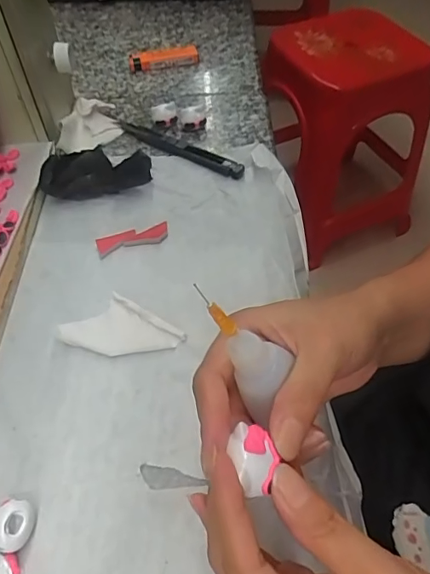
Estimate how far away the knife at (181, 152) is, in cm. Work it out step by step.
Edge pixels: (120, 126), (244, 174)
Real size across the line of sight ≈ 12.5 cm
Size in pixels = √((244 - 120)² + (174 - 126)²) = 133 px
Focal length ≈ 480 px
Distance from the camera = focal length × real size / size in pixels = 480 × 12.5 / 133 = 45.1 cm
